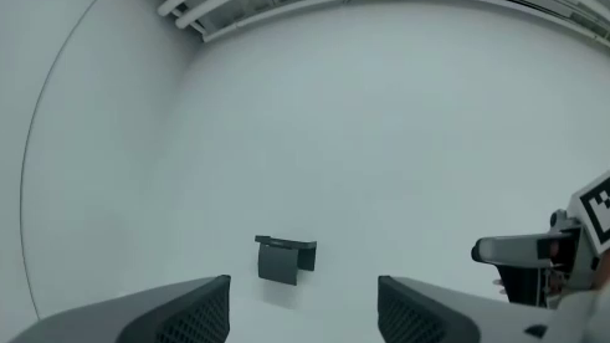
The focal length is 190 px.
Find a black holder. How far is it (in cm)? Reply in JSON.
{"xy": [285, 260], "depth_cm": 51.5}
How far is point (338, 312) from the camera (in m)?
0.519
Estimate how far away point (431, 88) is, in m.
0.616
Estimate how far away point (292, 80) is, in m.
0.831
